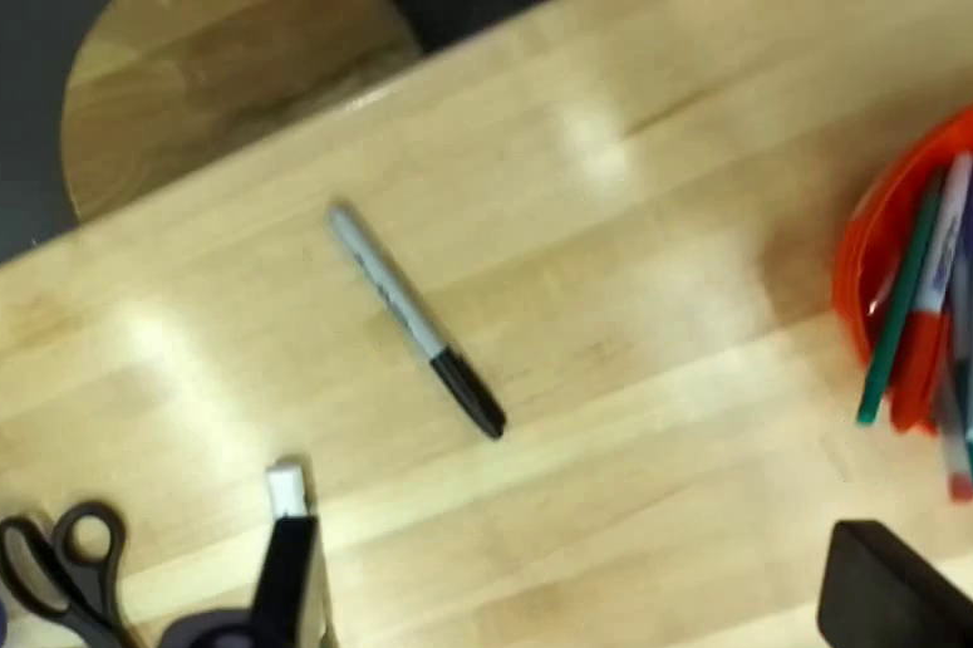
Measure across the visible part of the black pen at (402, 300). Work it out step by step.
Physical size ≈ 13.4 cm
Opposite edges: (332, 207), (501, 433)
Apparent size = √((501 - 332)² + (433 - 207)²) = 282 px
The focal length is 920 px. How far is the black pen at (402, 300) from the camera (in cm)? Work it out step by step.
Depth = focal length · physical size / apparent size = 920 · 13.4 / 282 = 43.7 cm
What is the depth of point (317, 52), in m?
0.742
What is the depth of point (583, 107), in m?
0.416
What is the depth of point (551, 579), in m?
0.461
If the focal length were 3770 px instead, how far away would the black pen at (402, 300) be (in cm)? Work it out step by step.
Depth = focal length · physical size / apparent size = 3770 · 13.4 / 282 = 179.1 cm
